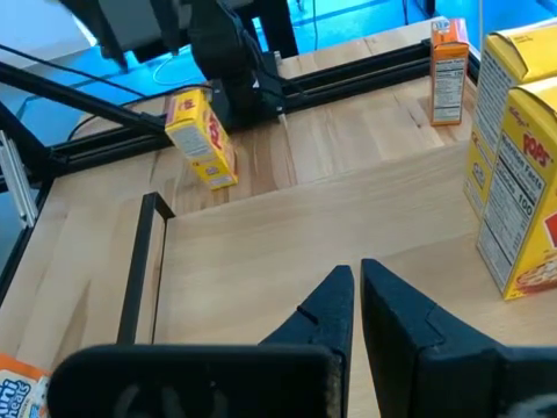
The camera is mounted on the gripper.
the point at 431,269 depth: 24cm
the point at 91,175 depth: 67cm
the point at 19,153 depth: 65cm
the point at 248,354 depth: 4cm
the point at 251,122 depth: 63cm
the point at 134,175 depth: 64cm
